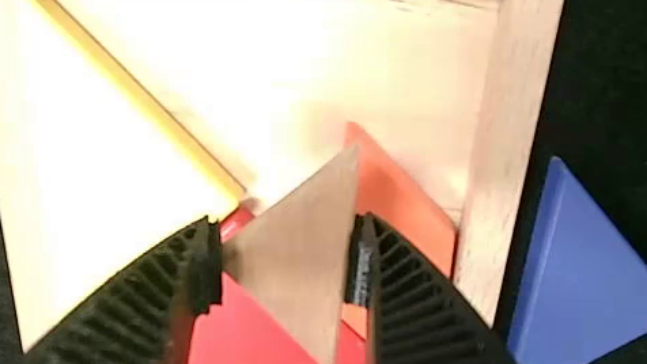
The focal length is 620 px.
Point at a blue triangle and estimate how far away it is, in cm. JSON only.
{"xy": [587, 298], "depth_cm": 14.3}
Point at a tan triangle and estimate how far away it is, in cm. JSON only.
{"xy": [288, 254], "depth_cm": 11.7}
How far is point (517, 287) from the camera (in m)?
0.151
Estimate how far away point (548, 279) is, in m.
0.142
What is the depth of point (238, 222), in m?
0.144
